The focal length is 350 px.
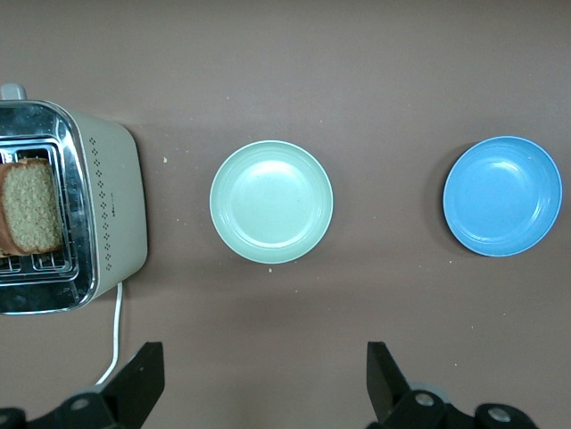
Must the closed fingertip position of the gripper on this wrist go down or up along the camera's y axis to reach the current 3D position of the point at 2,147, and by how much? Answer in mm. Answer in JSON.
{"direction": "up", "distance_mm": 141}

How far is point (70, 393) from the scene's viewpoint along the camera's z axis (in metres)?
0.61

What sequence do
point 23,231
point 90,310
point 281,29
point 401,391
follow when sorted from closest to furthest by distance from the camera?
point 401,391, point 23,231, point 281,29, point 90,310

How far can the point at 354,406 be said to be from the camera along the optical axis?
62.5 cm

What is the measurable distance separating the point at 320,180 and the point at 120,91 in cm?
35.1

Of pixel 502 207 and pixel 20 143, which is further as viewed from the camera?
pixel 502 207

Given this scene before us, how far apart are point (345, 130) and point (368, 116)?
44mm

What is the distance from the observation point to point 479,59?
0.55 metres

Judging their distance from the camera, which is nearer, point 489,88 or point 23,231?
point 23,231

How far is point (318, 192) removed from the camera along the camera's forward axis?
1.844ft

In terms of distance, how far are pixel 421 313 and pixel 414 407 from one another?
1.815 feet

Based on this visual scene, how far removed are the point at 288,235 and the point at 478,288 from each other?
1.137 ft

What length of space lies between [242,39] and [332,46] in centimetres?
14.3

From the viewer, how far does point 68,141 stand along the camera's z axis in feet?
1.27

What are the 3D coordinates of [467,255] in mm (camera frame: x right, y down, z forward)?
(310, 64, 593)

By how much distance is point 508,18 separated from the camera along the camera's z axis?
0.55m

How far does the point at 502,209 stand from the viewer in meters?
0.57

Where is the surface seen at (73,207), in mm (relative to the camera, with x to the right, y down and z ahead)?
(-248, -12, 396)

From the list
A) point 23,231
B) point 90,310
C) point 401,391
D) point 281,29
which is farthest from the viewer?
point 90,310

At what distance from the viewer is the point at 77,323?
0.59 m

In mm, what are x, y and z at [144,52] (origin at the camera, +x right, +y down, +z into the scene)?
(-229, -263, 544)

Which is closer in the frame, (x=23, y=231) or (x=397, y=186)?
(x=23, y=231)

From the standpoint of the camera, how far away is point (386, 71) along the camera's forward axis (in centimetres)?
55.4

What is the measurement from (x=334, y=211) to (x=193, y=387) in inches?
15.81

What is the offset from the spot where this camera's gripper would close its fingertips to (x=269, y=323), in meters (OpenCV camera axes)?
(-0.022, 0.120, 0.438)

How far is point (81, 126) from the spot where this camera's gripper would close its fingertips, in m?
0.38

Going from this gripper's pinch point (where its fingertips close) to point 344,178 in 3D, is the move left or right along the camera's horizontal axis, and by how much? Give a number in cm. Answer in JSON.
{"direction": "right", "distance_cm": 10.4}
